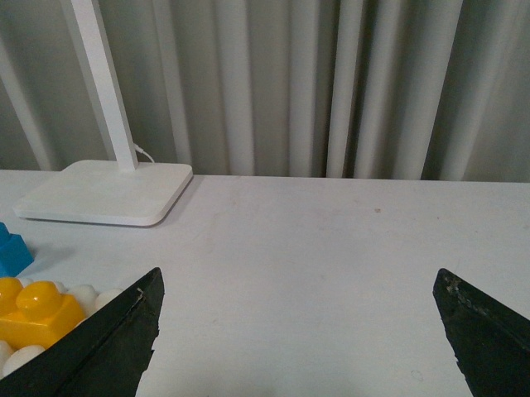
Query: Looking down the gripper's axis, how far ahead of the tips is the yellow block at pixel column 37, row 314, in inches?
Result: 3.1 in.
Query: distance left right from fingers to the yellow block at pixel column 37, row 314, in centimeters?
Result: Left by 16.5 cm.
